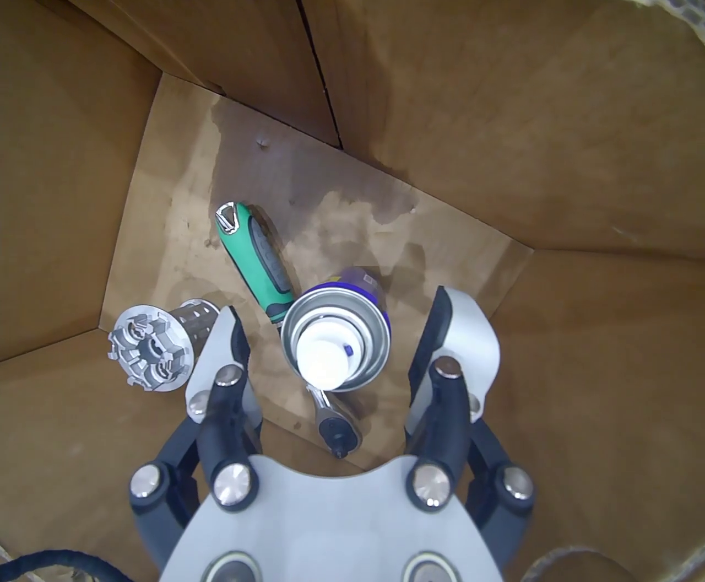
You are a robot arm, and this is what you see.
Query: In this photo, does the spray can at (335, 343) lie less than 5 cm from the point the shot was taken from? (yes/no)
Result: No.
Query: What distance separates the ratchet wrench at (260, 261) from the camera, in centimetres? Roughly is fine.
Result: 17 cm.
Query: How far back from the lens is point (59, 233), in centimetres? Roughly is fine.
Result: 17 cm.
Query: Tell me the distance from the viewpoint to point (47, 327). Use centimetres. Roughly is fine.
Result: 18 cm.
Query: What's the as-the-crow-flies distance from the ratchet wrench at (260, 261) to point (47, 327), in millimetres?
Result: 170 mm.
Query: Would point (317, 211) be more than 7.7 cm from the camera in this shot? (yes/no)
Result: Yes.
